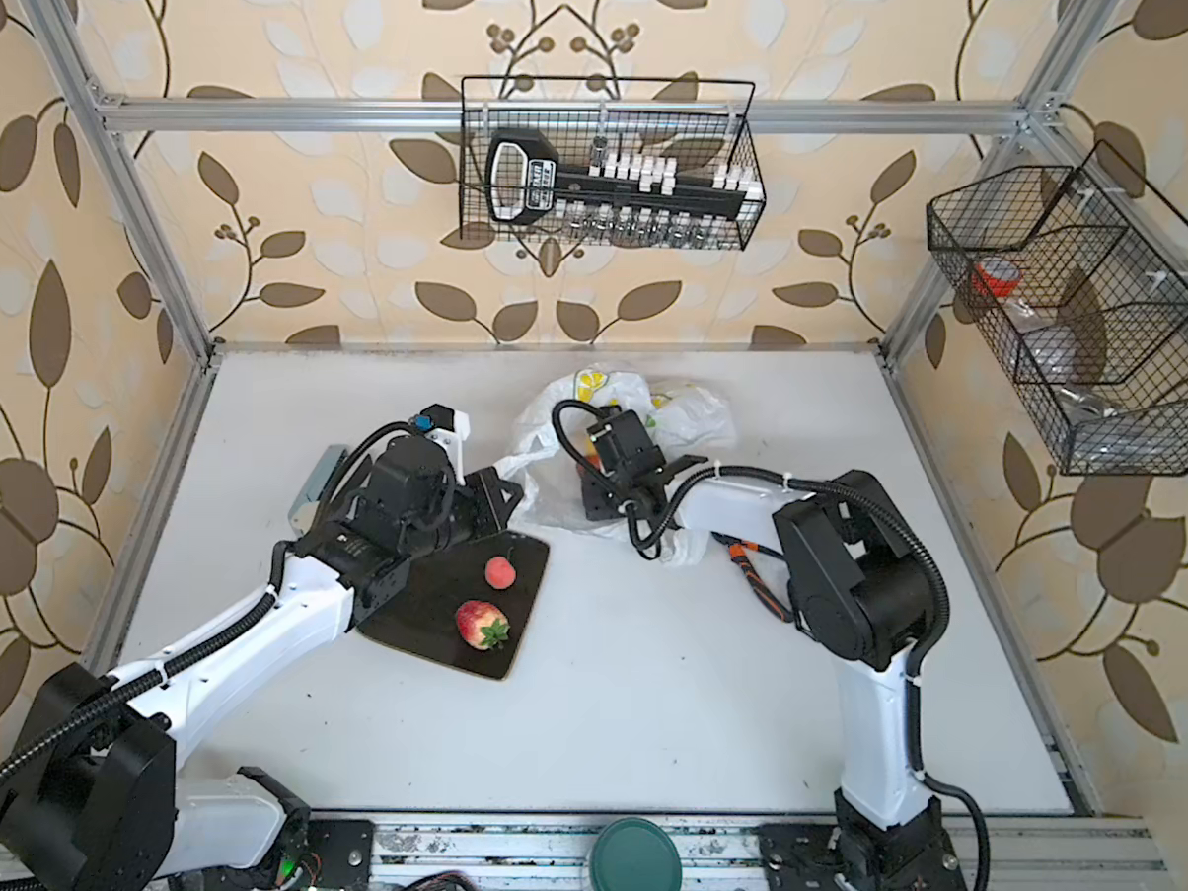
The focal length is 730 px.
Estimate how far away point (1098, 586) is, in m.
0.84
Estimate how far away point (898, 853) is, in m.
0.64
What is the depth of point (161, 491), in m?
1.11
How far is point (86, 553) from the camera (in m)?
0.96
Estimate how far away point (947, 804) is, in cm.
65.0
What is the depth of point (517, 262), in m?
1.14
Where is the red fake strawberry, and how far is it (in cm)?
(483, 627), 86.2 cm
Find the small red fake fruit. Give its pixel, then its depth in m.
(499, 571), 0.928 m
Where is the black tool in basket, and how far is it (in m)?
(527, 180), 0.858 m
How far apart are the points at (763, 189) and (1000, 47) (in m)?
0.36
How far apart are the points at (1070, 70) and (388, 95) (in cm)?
83.0
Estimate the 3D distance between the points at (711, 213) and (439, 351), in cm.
52.5
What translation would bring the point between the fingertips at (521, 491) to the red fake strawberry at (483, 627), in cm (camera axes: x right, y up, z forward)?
-4.3, -16.4, 4.2
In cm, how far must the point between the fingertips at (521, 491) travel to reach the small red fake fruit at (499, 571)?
15.8
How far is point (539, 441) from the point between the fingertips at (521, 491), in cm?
6.9
